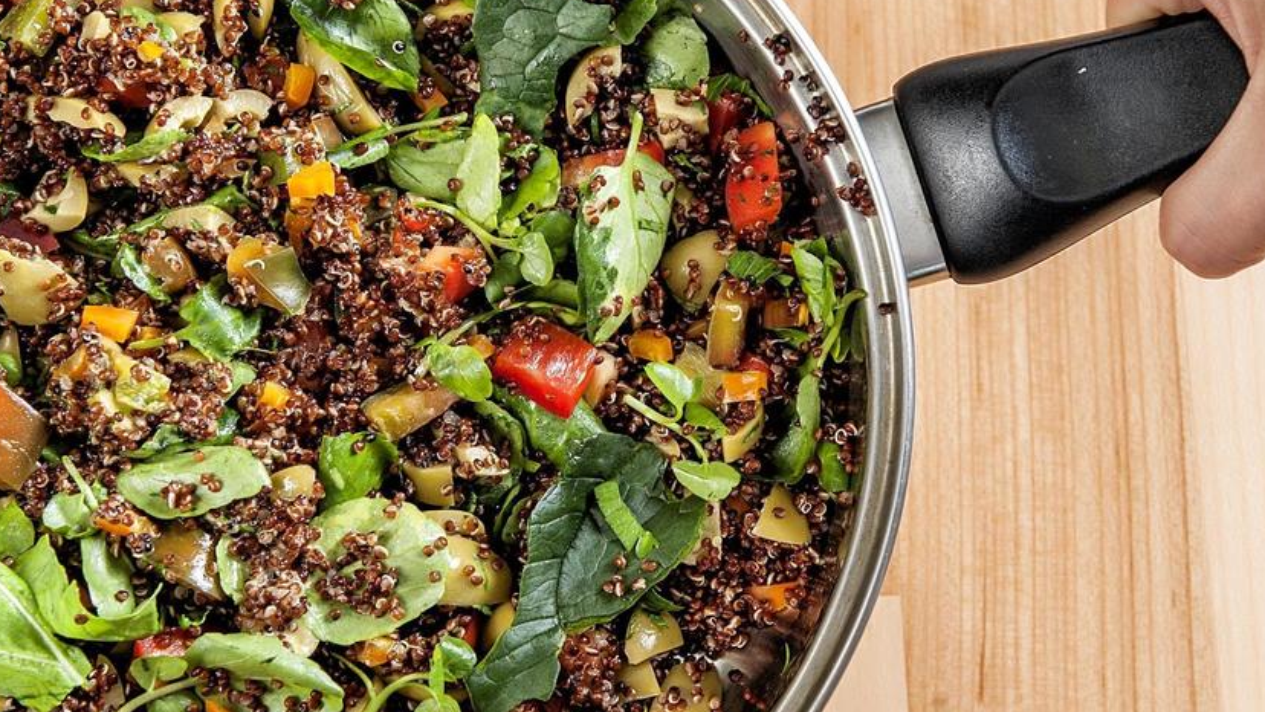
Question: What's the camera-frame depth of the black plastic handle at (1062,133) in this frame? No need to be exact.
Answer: 40 cm

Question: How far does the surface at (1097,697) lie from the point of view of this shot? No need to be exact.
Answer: 50 cm

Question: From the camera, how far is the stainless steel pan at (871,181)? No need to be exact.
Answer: 41 cm

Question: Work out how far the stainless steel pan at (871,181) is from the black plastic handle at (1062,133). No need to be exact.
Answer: 4 cm

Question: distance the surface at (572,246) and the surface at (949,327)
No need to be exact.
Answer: 12 cm

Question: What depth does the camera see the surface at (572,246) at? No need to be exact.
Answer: 42 cm

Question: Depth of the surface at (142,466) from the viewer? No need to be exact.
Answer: 40 cm

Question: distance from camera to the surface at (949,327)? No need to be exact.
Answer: 51 cm

